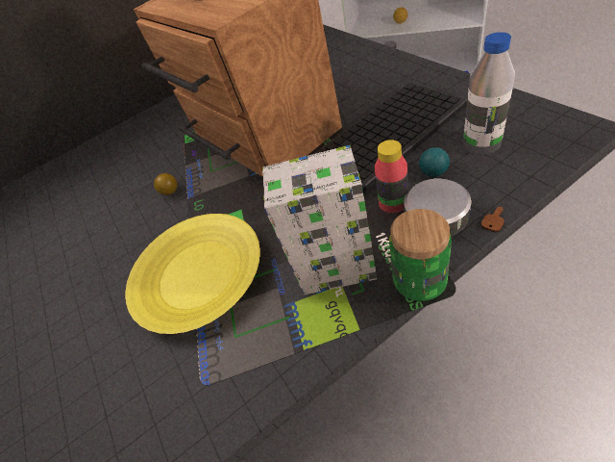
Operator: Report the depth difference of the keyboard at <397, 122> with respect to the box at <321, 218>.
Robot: 26.4 cm.
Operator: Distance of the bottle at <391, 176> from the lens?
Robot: 49.0 cm.
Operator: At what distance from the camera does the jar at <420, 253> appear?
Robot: 37.4 cm.
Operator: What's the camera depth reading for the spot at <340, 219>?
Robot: 38.7 cm.
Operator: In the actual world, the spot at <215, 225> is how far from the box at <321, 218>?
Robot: 26.2 cm.
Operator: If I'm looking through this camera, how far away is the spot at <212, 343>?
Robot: 47.5 cm.
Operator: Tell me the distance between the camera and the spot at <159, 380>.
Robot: 46.0 cm.
